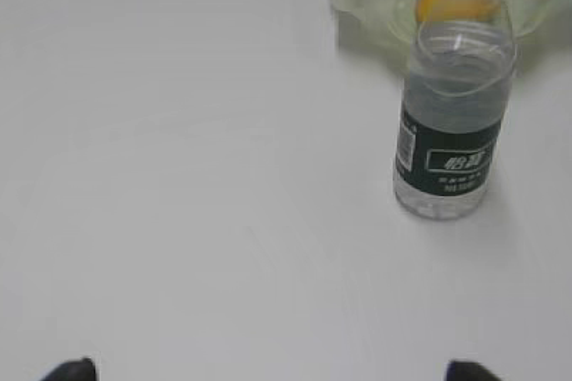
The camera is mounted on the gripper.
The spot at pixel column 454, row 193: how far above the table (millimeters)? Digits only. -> 25
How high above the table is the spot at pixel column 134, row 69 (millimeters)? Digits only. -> 0
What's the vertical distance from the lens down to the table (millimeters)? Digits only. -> 339
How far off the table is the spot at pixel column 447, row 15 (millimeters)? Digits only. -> 133
